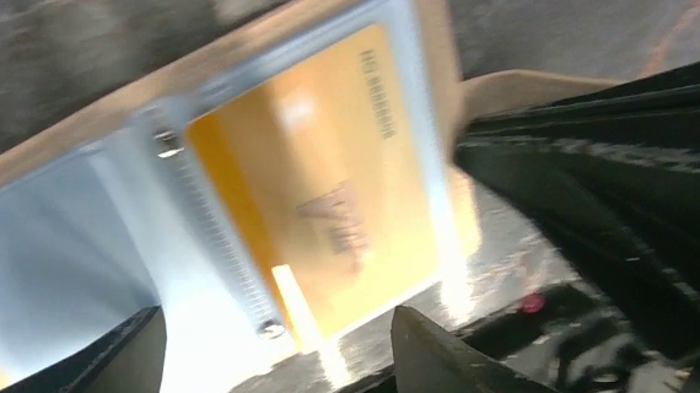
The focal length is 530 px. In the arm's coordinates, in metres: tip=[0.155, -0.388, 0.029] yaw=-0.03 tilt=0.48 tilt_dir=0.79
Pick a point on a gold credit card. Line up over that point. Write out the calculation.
Gold credit card: at (307, 154)
Spot straight below the gripper: (259, 289)
Error right in the picture ≈ 0.014 m
Error up in the picture ≈ 0.042 m
Picture right, in the arm's axes = (cos(yaw), sin(yaw)) = (cos(-0.03), sin(-0.03)) = (1.000, -0.030)
Picture up, in the arm's axes = (-sin(yaw), cos(yaw)) = (0.030, 1.000)
Move = error right · picture right + error up · picture up = 0.014 · (1.000, -0.030) + 0.042 · (0.030, 1.000) = (0.015, 0.042) m
Goal = tip + move = (0.155, -0.388) + (0.015, 0.042) = (0.170, -0.346) m
Length of the move = √(0.015² + 0.042²) = 0.045 m
Lined up before the move (within 0.02 m)? 0.045 ≥ 0.02, so no
